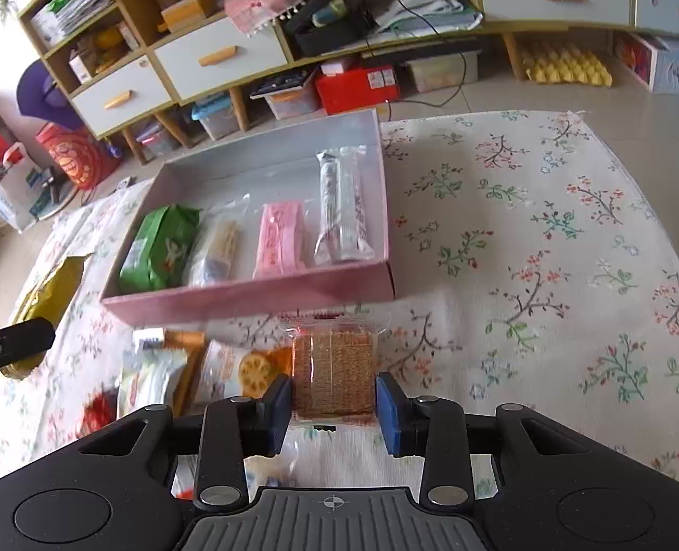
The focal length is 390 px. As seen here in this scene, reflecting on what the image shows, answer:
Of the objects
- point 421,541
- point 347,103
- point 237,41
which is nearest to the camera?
point 421,541

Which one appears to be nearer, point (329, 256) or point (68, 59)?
point (329, 256)

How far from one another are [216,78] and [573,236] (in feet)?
3.439

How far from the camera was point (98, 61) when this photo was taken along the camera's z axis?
0.969 m

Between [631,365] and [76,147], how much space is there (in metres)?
1.670

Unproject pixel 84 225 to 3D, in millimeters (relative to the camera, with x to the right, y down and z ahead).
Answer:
(-371, -76, 476)

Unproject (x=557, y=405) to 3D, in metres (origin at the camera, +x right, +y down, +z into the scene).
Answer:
(0.128, 0.075, 0.193)

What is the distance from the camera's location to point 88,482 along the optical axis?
5.1 cm

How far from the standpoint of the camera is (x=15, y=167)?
1.229m

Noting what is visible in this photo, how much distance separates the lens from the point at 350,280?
25.4 centimetres

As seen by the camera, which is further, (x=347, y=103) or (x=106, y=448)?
(x=347, y=103)

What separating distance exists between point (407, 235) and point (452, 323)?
0.087 meters

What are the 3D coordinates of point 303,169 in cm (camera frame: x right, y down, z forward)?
(-3.6, -10.9, 38.7)

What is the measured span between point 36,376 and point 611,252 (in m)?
0.559

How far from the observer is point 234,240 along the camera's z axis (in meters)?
0.335

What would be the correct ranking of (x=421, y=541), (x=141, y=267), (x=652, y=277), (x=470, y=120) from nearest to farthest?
(x=421, y=541) → (x=652, y=277) → (x=141, y=267) → (x=470, y=120)

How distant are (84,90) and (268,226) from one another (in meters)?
1.165

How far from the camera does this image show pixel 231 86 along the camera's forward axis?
1.008 metres

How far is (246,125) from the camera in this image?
45.38 inches

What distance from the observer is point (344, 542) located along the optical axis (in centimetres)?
4.6

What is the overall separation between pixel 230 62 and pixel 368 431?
3.444 feet

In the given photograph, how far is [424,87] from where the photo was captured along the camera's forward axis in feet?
3.288
